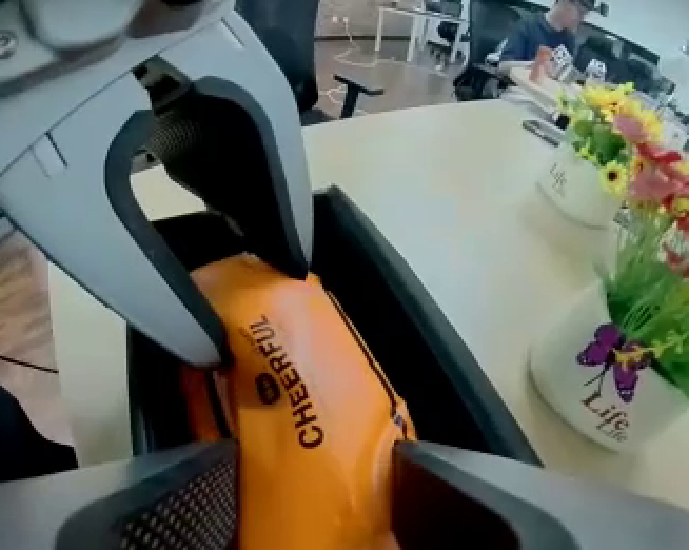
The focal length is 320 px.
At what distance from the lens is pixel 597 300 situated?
181 mm

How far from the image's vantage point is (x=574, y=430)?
196mm

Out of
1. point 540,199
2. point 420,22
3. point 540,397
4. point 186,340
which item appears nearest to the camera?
point 186,340

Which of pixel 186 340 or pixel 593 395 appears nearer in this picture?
pixel 186 340

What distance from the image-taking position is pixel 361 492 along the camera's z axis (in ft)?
0.263

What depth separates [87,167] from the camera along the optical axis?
8.3cm

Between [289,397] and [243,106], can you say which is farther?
[243,106]

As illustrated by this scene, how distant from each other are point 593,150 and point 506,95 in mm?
1729

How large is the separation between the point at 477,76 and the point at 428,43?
14.409 feet

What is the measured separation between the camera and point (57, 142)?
7.4cm

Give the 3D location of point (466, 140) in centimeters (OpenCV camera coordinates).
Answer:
(21.6, -23.6, 52.1)

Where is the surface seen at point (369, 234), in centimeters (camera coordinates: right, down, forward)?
(1.3, -2.0, 16.1)

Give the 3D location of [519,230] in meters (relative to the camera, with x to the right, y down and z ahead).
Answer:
(0.209, -0.053, 0.355)

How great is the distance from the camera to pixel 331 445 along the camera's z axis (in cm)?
8.7

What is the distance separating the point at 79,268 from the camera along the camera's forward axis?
86mm

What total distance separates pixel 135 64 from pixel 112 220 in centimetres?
5.9

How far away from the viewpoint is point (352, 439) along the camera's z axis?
3.53 inches

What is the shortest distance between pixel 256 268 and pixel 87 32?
113 mm

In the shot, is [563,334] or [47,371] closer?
[563,334]

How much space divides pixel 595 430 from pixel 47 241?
1.038ft

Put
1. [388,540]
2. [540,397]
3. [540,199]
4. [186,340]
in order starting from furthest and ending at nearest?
1. [540,199]
2. [540,397]
3. [186,340]
4. [388,540]

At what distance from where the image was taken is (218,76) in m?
0.111

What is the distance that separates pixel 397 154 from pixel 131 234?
413mm
